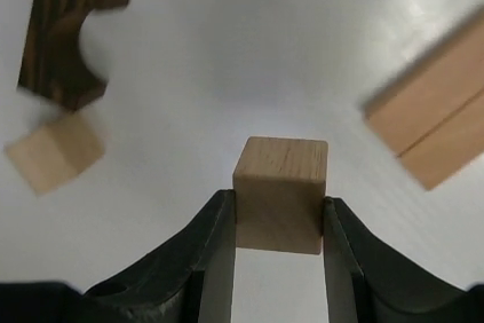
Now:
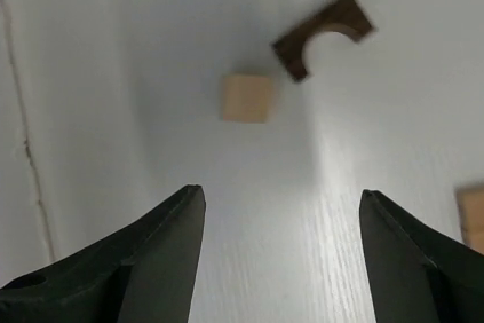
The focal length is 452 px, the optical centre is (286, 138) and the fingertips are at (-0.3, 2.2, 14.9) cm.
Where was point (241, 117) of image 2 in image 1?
[52, 183]
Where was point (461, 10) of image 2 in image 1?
out of view
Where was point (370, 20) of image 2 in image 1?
out of view
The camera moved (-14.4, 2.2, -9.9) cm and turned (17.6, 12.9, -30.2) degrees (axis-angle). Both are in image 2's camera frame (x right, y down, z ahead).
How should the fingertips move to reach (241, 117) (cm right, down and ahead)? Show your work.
Same point in image 1: (52, 183)
Lens distortion: small
Without the rotation = (52, 183) rotated by (-17.6, -12.9, 30.2) degrees = (-134, 159)
Parallax in x = -134 - 241 = -375 px
Pixels from centre = -134 - 286 = -420 px
Depth = (focal length * move right - pixels from centre * move ahead) / parallax = (452 * (-14.4) - (-420) * (-9.9)) / (-375) = (-6508.8 - 4158) / (-375) = -10666.8 / (-375) = 28.4 cm
Right of the camera = (x - centre x) * depth / focal length = (241 - 286) * 28.4 / 452 = -2.8 cm
Down from the camera = (y - centre y) * depth / focal length = (117 - 138) * 28.4 / 452 = -1.3 cm
From the fingertips = (right, down, depth) - fingertips = (-2.8, -1.3, 28.4) - (-0.3, 2.2, 14.9) = (-2.5, -3.5, 13.5) cm
Is that point where the fingertips would close? no
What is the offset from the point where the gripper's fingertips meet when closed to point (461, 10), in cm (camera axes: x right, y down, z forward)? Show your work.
Same point in image 1: out of view, so can't triangulate
Estimated depth ≈ 31.1 cm
Right of the camera ≈ 12.2 cm
Down from the camera ≈ -8.9 cm
From the fingertips = (right, down, depth) - fingertips = (12.2, -8.9, 31.1) - (-0.3, 2.2, 14.9) = (12.5, -11.1, 16.2) cm
Is that point where the fingertips would close? no
